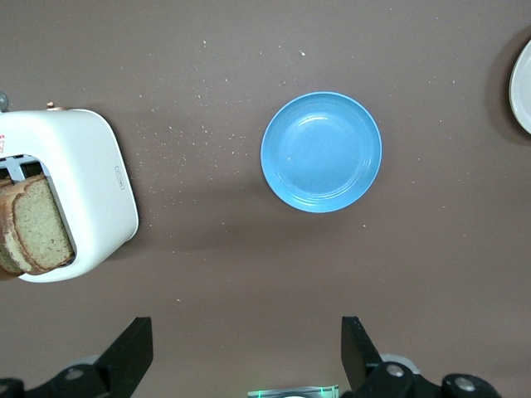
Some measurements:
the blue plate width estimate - 7.7in.
